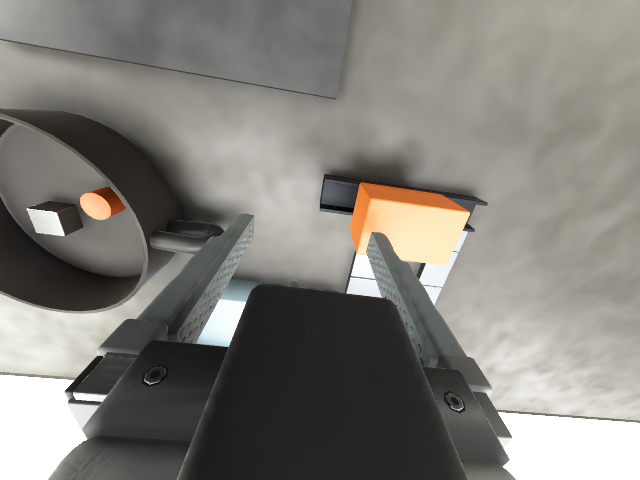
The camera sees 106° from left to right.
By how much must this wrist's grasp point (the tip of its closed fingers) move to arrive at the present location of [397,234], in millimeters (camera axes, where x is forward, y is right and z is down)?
(23, 67, 0)

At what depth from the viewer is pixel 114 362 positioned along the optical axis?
6.0 cm

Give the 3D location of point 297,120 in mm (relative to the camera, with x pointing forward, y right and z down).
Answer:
(244, -23, -122)

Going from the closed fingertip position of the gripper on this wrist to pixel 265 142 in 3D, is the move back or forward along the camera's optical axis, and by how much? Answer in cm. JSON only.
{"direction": "forward", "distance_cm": 8.4}

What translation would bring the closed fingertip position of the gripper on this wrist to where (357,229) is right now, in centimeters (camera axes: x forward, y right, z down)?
(3.8, 3.8, -0.5)

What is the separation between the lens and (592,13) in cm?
20.9

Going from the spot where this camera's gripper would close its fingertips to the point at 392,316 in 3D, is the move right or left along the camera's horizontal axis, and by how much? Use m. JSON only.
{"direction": "right", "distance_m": 0.019}

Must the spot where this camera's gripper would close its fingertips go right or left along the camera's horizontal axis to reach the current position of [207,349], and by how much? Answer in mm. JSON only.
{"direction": "left", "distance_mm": 22}

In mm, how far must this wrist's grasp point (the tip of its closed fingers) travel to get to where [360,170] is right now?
133

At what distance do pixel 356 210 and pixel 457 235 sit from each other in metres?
0.085

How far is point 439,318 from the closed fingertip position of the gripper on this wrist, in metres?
0.097

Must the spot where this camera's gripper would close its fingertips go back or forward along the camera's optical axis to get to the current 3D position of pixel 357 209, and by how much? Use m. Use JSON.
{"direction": "forward", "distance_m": 0.048}

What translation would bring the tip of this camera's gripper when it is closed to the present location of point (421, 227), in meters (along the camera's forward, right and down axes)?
(0.020, 0.085, -0.006)

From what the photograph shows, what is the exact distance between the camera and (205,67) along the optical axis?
0.211 m

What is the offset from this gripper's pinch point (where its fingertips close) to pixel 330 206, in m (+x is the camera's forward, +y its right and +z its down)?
(0.100, 0.017, -0.033)

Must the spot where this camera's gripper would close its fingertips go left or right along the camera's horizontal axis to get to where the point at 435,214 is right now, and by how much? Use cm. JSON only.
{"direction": "right", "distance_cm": 9.4}

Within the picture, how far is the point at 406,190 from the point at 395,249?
5.9cm

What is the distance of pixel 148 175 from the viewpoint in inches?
9.51

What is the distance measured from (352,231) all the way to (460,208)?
0.090m

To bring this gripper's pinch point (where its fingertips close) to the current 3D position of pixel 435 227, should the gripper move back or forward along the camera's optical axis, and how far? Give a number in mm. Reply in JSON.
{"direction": "forward", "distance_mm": 20}
